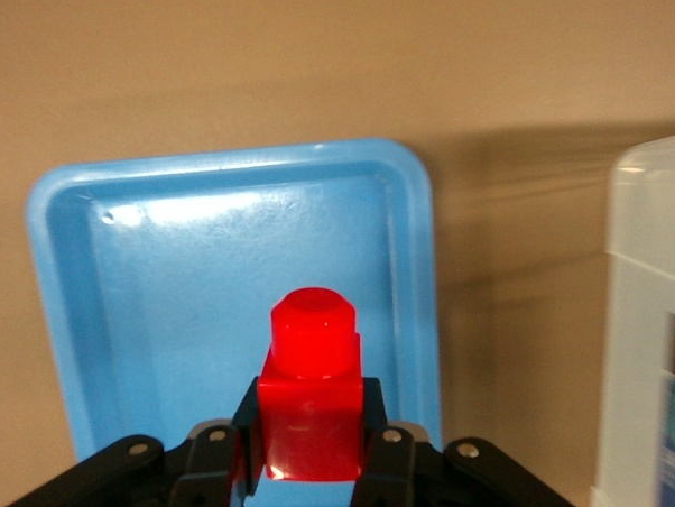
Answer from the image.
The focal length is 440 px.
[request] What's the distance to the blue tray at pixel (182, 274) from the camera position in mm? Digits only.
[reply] 315
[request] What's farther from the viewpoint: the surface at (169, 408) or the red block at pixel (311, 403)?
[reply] surface at (169, 408)
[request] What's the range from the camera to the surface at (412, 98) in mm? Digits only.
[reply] 289
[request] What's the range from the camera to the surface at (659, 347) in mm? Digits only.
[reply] 251
